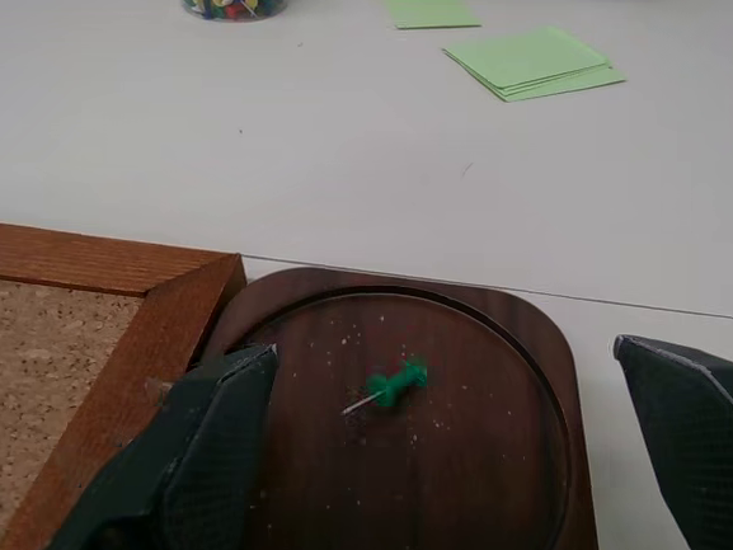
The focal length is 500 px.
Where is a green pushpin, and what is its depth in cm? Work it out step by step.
Pixel: (385, 390)
Edge pixels: (355, 402), (425, 373)
Apparent span = √((425 - 355)² + (402 - 373)²) = 76 px
True span ≈ 1.9 cm
Distance = focal length × true span / apparent span = 500 × 1.9 / 76 = 12.5 cm
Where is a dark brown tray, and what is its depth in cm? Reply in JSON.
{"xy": [461, 488], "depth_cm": 10.8}
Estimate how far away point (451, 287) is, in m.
0.144
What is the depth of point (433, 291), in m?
0.142
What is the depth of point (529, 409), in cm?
12.1
